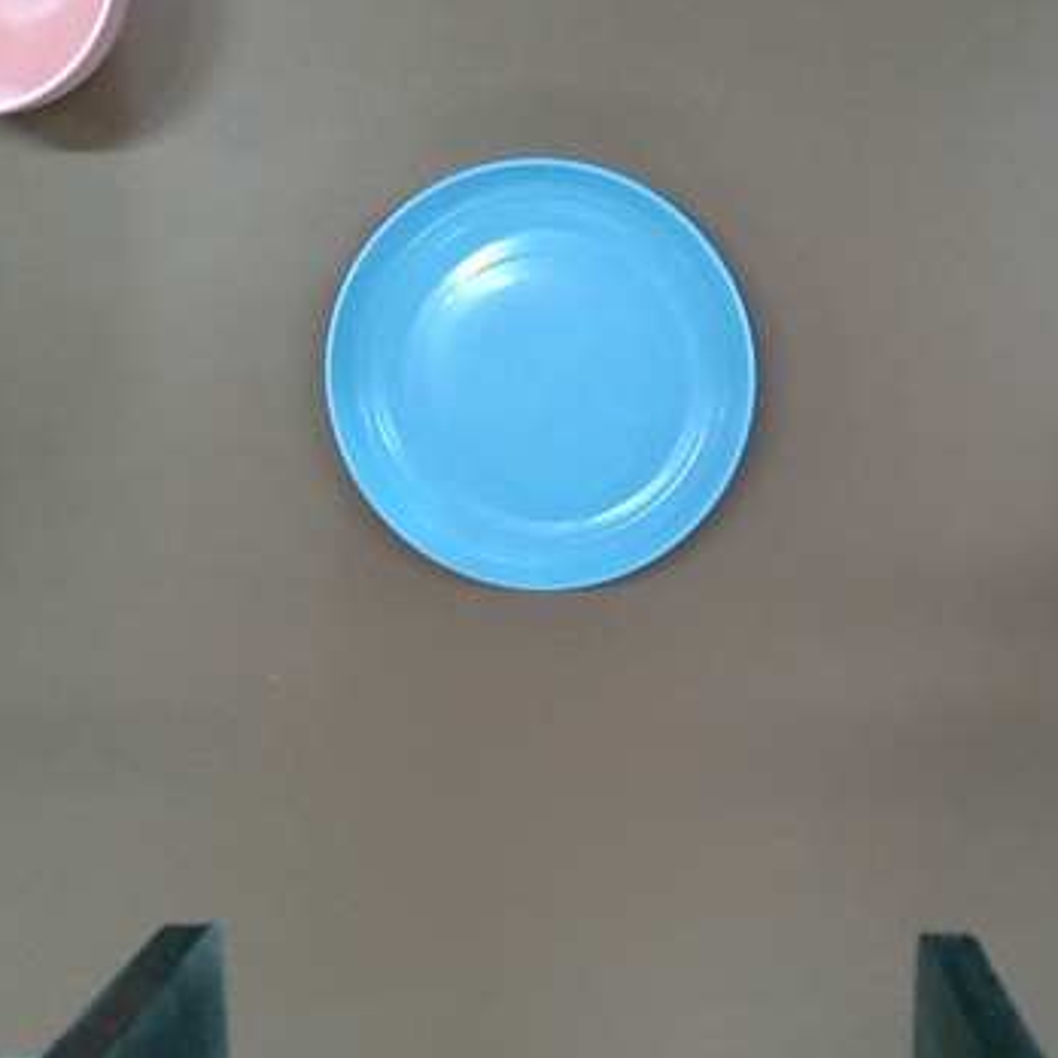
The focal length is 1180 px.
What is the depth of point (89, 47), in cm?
48.9
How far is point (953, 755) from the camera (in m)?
0.607
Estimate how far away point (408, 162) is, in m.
0.550
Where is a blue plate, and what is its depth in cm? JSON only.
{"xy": [539, 345], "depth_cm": 56.2}
